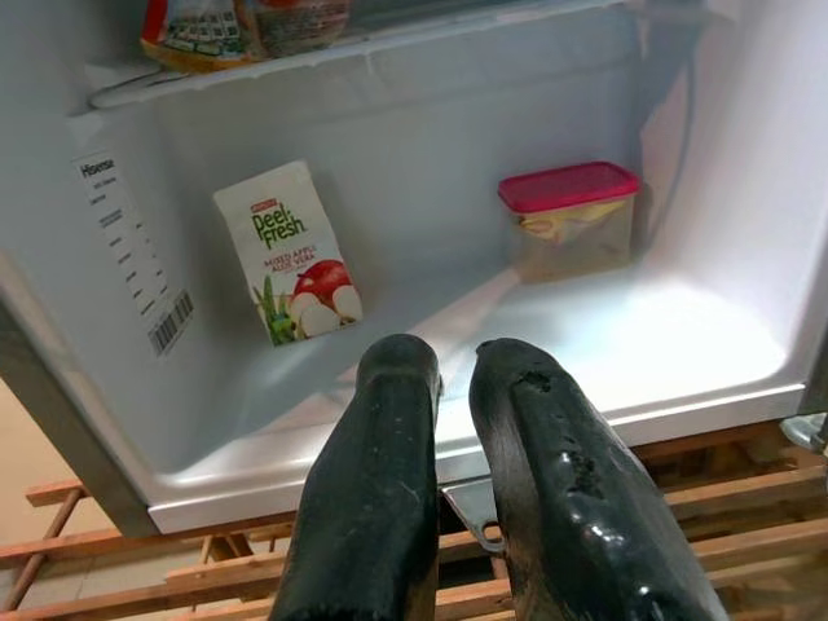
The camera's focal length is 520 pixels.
Where is the red lid located with respect to the camera? Answer as x, y, z in meters, with axes x right, y down, z forward.
Answer: (0.113, -0.090, 0.407)
